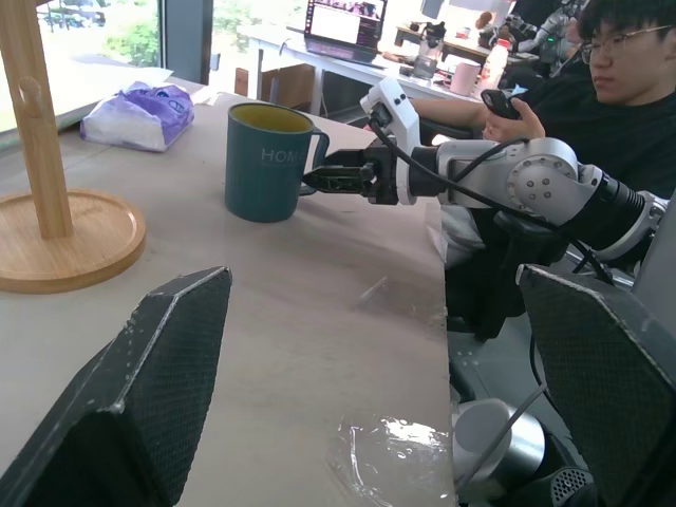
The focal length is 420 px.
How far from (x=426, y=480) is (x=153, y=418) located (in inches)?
8.23

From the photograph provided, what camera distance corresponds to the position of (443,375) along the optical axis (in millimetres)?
297

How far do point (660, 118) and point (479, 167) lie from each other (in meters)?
0.747

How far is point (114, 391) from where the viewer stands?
0.187ft

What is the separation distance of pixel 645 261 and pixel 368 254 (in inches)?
9.31

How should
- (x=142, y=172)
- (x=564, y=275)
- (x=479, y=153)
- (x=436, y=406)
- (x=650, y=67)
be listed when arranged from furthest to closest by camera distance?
(x=650, y=67) > (x=142, y=172) > (x=479, y=153) > (x=436, y=406) > (x=564, y=275)

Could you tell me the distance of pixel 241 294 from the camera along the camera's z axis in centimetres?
31.6

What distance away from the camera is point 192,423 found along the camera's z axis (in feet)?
0.248

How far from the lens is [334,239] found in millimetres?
409

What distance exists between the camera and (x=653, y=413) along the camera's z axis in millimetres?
60

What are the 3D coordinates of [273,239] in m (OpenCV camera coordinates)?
(-0.060, -0.015, 0.386)

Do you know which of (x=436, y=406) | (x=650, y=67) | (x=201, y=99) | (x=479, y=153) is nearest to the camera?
(x=436, y=406)

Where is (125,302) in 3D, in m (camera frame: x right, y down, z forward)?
(-0.146, 0.032, 0.283)

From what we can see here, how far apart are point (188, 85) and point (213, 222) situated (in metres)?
0.430

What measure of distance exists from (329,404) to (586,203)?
248 mm

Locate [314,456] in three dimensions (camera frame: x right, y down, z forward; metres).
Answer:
(-0.013, 0.110, 0.225)

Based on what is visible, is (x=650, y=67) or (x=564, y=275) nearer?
(x=564, y=275)

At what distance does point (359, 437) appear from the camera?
24.1 centimetres

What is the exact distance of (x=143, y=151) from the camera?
472mm

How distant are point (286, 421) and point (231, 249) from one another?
0.553ft

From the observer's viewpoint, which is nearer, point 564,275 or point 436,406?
point 564,275

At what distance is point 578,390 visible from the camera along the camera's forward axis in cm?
7.4

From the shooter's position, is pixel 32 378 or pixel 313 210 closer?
pixel 32 378
